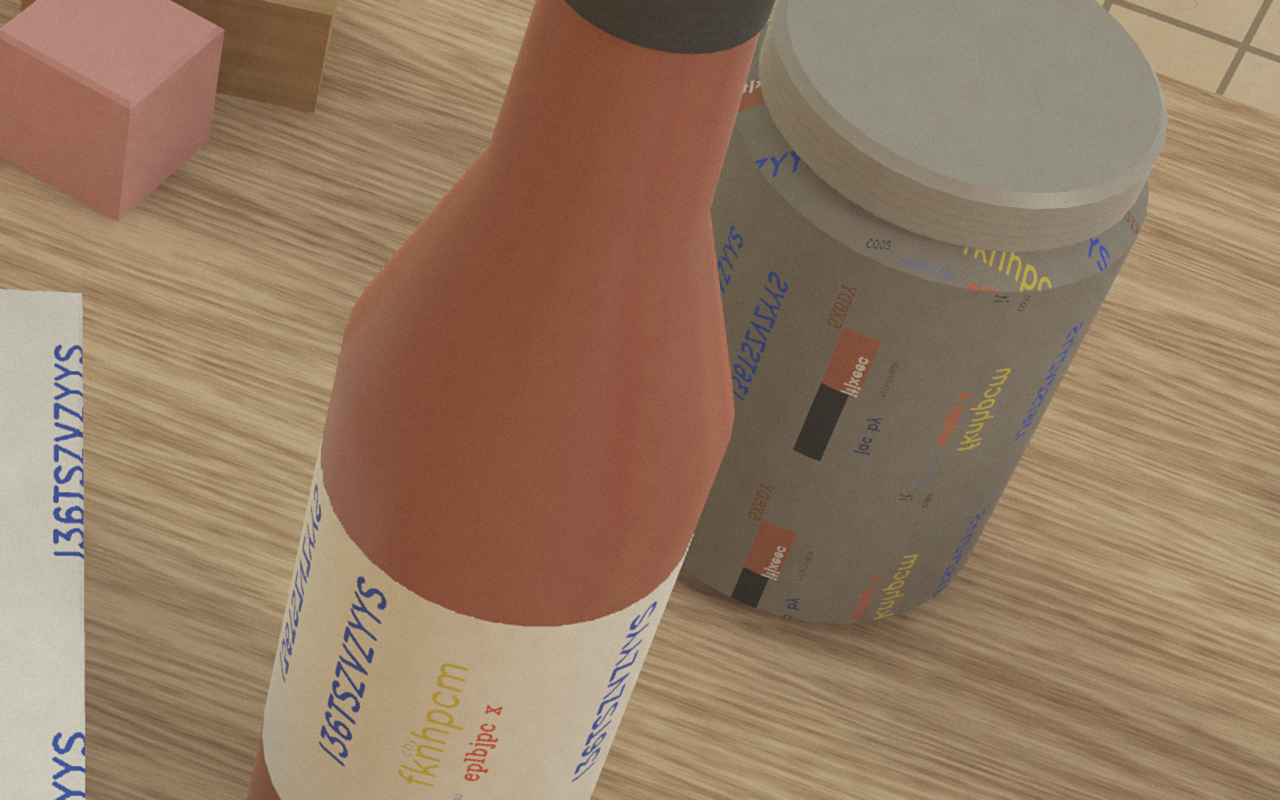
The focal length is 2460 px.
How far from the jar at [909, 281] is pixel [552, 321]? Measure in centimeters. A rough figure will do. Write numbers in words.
thirteen centimetres
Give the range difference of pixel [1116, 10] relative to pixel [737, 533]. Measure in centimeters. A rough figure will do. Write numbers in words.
thirty-eight centimetres
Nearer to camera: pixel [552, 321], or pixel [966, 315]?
pixel [552, 321]
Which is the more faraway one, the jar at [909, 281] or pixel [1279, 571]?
pixel [1279, 571]
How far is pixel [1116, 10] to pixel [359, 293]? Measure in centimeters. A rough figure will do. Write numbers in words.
forty-two centimetres
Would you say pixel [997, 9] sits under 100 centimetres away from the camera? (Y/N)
Y
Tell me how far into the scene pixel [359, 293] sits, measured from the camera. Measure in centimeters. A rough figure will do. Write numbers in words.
fifty-seven centimetres
